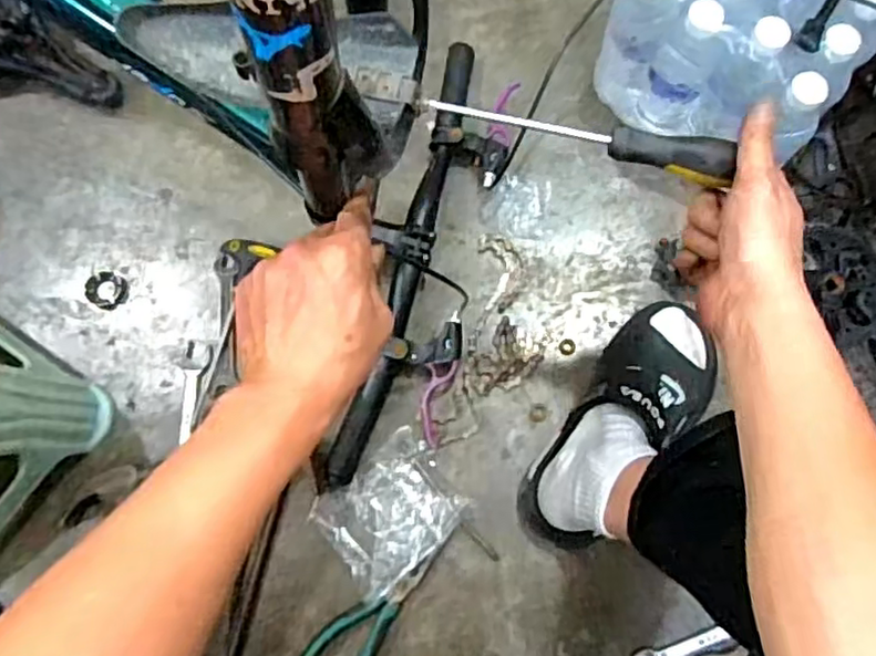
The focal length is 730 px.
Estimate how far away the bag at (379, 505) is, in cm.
73.1
